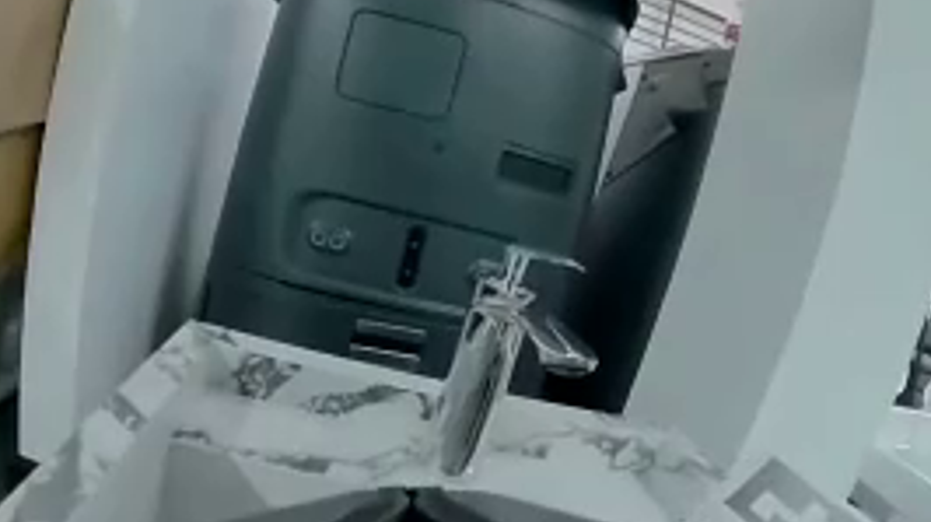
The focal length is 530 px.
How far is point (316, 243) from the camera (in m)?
0.715
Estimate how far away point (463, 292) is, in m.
0.738
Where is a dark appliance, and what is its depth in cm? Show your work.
Position in the image: (425, 155)
Edge pixels: (253, 90), (601, 168)
Apparent size = √((601 - 253)² + (168 - 90)²) = 357 px
Actual size ≈ 51.9 cm
Depth = focal length × actual size / apparent size = 530 × 51.9 / 357 = 77.1 cm
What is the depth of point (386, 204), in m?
0.710
